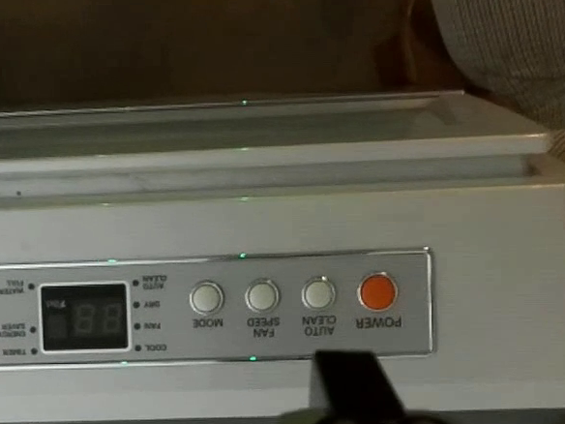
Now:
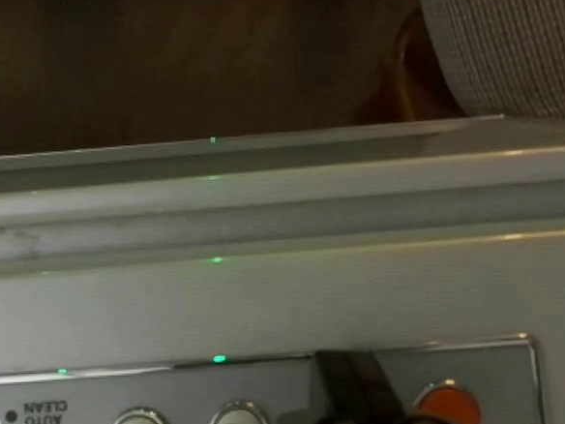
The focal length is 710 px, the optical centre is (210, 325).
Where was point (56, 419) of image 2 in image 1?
[160, 285]
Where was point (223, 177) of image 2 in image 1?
[259, 149]
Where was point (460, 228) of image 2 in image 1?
[396, 184]
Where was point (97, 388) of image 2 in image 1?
[183, 269]
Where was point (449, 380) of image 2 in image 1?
[382, 272]
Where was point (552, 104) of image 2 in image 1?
[526, 66]
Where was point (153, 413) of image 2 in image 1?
[214, 284]
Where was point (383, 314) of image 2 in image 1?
[347, 232]
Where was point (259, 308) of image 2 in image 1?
[277, 227]
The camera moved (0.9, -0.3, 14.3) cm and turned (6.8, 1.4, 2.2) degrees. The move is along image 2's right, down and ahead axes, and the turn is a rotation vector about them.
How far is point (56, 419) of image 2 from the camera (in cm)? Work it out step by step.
Same point in image 1: (160, 285)
Lens distortion: small
With the camera's turn undone = (160, 285) rotated by (-6.8, -1.4, -2.2) degrees = (143, 372)
Shift in x = 143 - 56 = 87 px
Pixels from centre = 143 - 210 = -67 px
Depth = (focal length * move right - pixels from centre * move ahead) / shift = (710 * 0.9 - (-67) * 14.3) / 87 = (639 - (-958.1)) / 87 = 1597.1 / 87 = 18.4 cm
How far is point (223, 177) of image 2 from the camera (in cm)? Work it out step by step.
Same point in image 1: (259, 149)
Lens distortion: small
With the camera's turn undone = (259, 149) rotated by (-6.8, -1.4, -2.2) degrees = (236, 235)
Shift in y = 235 - 177 = 58 px
Pixels from centre = 235 - 325 = -90 px
Depth = (focal length * move down - pixels from centre * move ahead) / shift = (710 * (-0.3) - (-90) * 14.3) / 58 = (-213 - (-1287)) / 58 = 1074 / 58 = 18.5 cm
